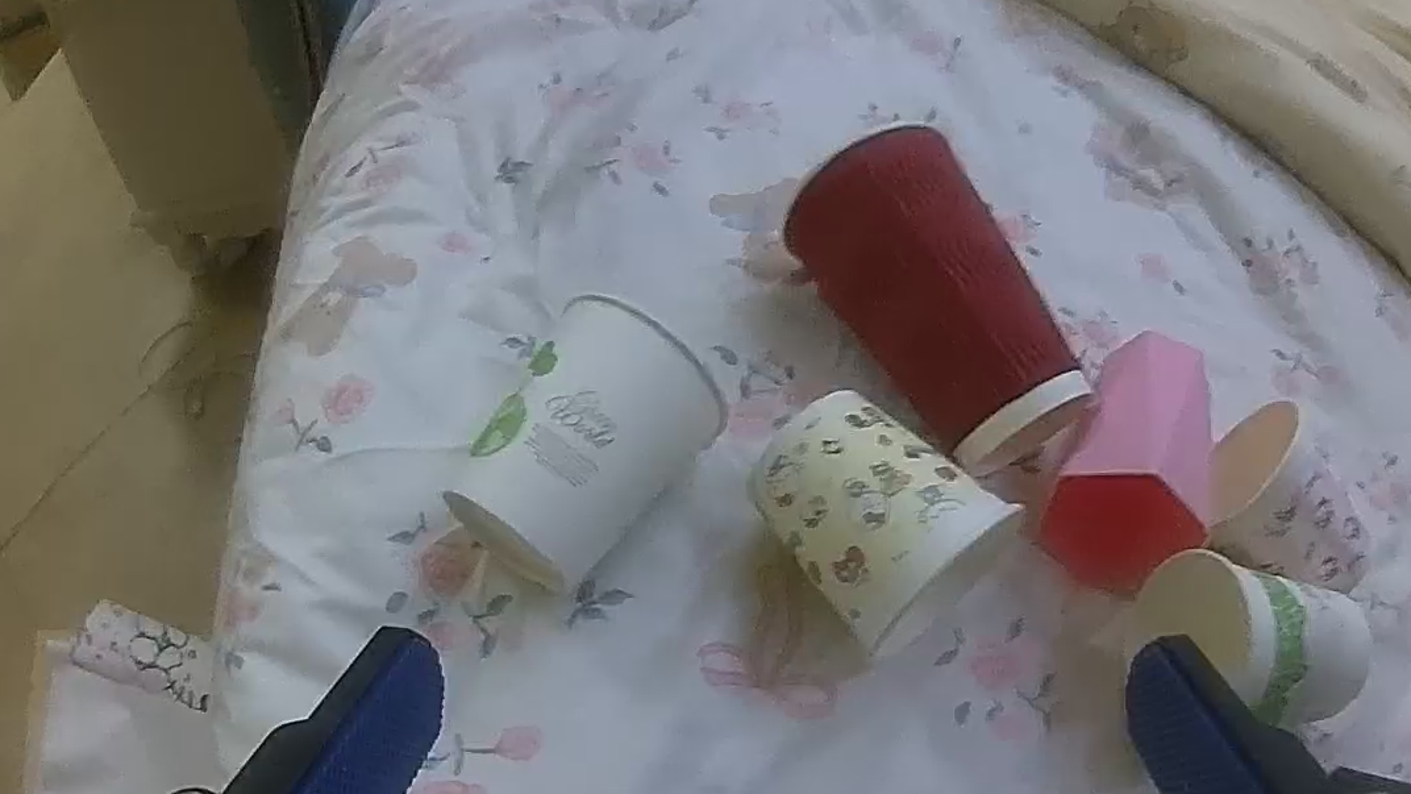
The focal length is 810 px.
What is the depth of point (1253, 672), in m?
0.21
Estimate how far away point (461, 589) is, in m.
0.26
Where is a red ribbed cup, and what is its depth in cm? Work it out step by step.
Location: (890, 224)
Opposite edges: (838, 153), (1039, 443)
Span in pixels = √((1039 − 838)² + (443 − 153)²) = 353 px
True span ≈ 13.4 cm
Depth = focal length × true span / span in pixels = 810 × 13.4 / 353 = 30.7 cm
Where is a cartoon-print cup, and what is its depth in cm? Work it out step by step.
Location: (882, 520)
Opposite edges: (805, 571), (941, 453)
Span in pixels = √((941 − 805)² + (571 − 453)²) = 180 px
True span ≈ 5.6 cm
Depth = focal length × true span / span in pixels = 810 × 5.6 / 180 = 25.2 cm
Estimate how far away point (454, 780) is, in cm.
21.7
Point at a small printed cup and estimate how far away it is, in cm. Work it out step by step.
Location: (612, 414)
Opposite edges: (518, 390), (650, 500)
Span in pixels = √((650 − 518)² + (500 − 390)²) = 172 px
True span ≈ 5.4 cm
Depth = focal length × true span / span in pixels = 810 × 5.4 / 172 = 25.4 cm
